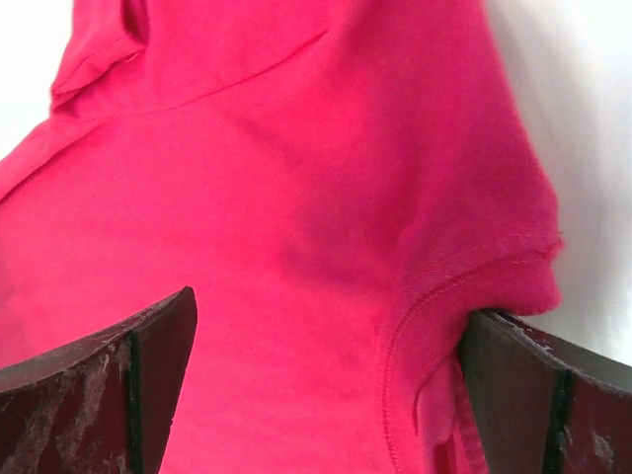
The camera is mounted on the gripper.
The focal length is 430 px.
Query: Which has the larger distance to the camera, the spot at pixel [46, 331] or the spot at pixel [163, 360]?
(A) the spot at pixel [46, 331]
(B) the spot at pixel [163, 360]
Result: (A)
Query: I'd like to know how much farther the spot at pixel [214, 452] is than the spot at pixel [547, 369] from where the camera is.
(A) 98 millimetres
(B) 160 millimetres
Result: (B)
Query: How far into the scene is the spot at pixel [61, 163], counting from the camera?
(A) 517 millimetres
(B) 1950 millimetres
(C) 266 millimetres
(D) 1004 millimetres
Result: (C)
